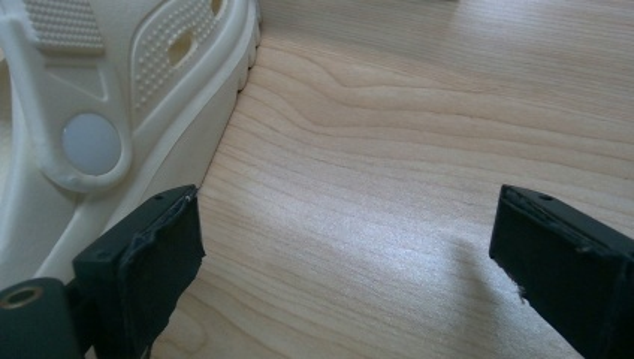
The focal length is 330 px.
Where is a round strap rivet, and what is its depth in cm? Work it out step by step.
Position in the image: (90, 144)
Opposite edges: (91, 114), (91, 174)
Span in the image = 174 - 114 = 60 px
Real span ≈ 1.7 cm
Distance from the camera = focal length · real span / span in the image = 330 · 1.7 / 60 = 9.3 cm
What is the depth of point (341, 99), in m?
0.16
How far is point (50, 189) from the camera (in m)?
0.09
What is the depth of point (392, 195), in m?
0.13
